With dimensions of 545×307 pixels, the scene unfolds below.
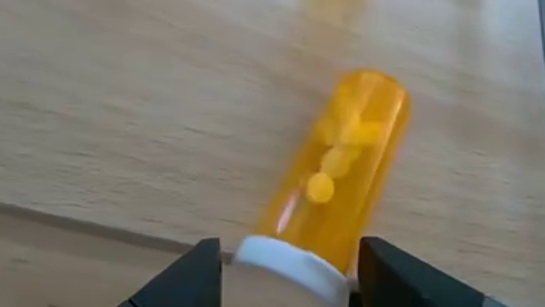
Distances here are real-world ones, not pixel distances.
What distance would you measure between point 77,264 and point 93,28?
0.158 meters

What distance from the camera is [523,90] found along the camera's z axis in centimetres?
16.8

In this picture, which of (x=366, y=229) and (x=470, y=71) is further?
(x=470, y=71)

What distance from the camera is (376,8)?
0.165m

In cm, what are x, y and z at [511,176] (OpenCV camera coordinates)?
(7.5, 0.7, 15.2)

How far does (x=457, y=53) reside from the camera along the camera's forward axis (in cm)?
16.7

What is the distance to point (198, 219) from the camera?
0.120m

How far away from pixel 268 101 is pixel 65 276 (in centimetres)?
17.1

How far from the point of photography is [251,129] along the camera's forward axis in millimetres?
135

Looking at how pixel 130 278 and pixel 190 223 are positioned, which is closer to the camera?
pixel 190 223

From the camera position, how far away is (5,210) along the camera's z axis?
0.371 ft

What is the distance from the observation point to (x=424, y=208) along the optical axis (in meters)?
0.139

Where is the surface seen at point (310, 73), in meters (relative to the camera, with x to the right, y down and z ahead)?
(0.011, -0.024, 0.147)

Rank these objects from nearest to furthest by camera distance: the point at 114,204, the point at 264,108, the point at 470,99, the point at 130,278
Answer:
the point at 114,204
the point at 264,108
the point at 470,99
the point at 130,278

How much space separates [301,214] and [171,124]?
1.67 inches

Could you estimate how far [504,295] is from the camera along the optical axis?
0.135 m

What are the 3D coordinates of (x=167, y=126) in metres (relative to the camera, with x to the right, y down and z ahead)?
(-0.028, -0.007, 0.128)

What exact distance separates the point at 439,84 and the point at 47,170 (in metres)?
0.121

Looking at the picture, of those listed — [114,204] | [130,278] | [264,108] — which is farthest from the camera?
[130,278]

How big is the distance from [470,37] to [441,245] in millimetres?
78

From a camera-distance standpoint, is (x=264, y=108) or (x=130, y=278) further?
(x=130, y=278)

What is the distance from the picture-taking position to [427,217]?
139 mm

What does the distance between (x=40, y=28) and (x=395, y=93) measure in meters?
0.102
